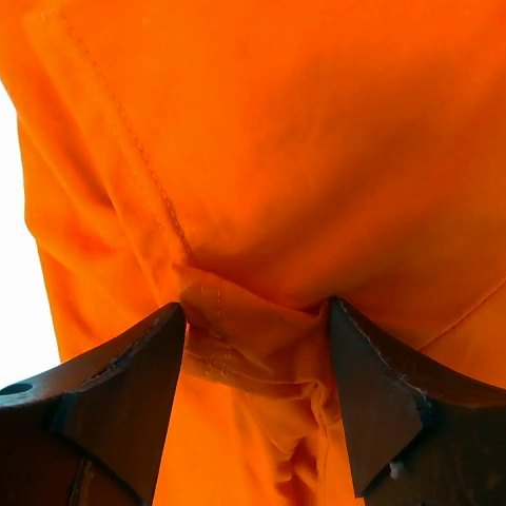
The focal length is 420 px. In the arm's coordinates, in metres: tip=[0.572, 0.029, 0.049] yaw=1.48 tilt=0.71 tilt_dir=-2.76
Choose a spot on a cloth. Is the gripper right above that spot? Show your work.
Cloth: pixel (251, 160)
Going straight down, the gripper lands at: (256, 309)
Error right in the picture ≈ 0.002 m
Error up in the picture ≈ 0.051 m
Picture right, in the arm's axes = (cos(yaw), sin(yaw)) = (cos(1.48), sin(1.48)) = (0.091, 0.996)
Picture up, in the arm's axes = (-sin(yaw), cos(yaw)) = (-0.996, 0.091)
Move = error right × picture right + error up × picture up = 0.002 × (0.091, 0.996) + 0.051 × (-0.996, 0.091) = (-0.051, 0.007) m
Goal = tip + move = (0.572, 0.029) + (-0.051, 0.007) = (0.521, 0.036) m
Distance to move = √((-0.051)² + 0.007²) = 0.051 m
Lined up (within 0.02 m)? 0.051 ≥ 0.02, so no
